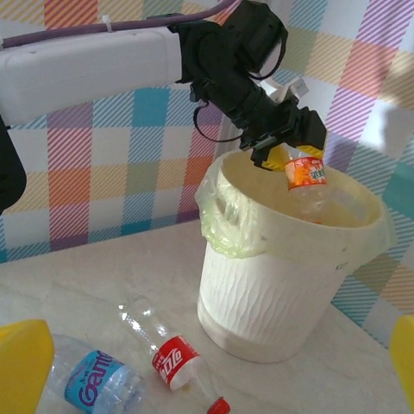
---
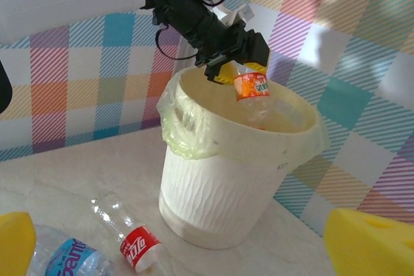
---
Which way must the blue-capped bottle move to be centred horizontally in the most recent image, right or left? right
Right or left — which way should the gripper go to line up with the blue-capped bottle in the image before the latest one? left
